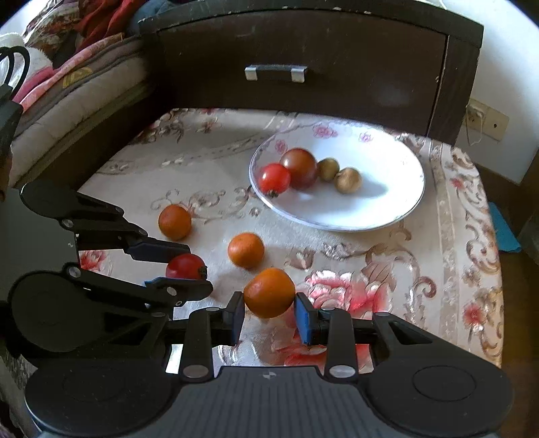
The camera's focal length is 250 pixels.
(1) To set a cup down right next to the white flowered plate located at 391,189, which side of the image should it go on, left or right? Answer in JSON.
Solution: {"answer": "right"}
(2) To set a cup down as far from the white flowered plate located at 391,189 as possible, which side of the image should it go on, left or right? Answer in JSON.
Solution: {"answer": "left"}
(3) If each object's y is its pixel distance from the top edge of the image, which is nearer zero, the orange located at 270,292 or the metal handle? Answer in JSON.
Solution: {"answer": "the metal handle"}
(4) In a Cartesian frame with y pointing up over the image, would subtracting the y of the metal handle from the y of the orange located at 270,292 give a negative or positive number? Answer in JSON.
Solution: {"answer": "negative"}
